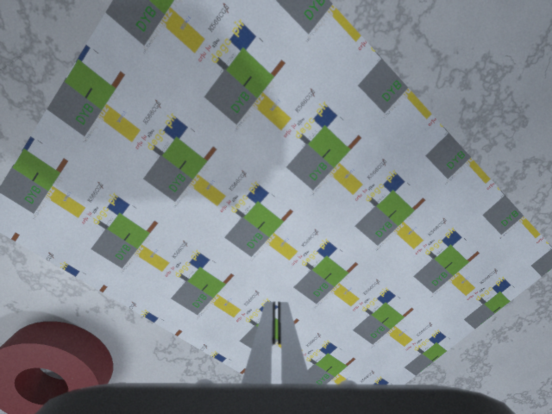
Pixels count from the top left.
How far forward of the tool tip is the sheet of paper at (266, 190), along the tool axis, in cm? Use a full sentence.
Along the gripper's pointing direction, the sheet of paper at (266, 190) lies ahead of the fingertips by 5.5 cm.
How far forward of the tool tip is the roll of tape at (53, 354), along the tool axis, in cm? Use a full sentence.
Along the gripper's pointing direction, the roll of tape at (53, 354) lies ahead of the fingertips by 2.7 cm.
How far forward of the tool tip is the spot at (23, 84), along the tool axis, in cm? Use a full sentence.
Along the gripper's pointing direction, the spot at (23, 84) lies ahead of the fingertips by 4.9 cm.
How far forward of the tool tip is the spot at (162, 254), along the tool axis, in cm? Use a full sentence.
Along the gripper's pointing direction, the spot at (162, 254) lies ahead of the fingertips by 5.1 cm.
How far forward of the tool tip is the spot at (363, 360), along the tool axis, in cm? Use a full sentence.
Along the gripper's pointing direction, the spot at (363, 360) lies ahead of the fingertips by 5.7 cm.
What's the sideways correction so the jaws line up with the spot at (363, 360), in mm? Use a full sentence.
To line the gripper up with the spot at (363, 360), it needs to move 64 mm to the right.
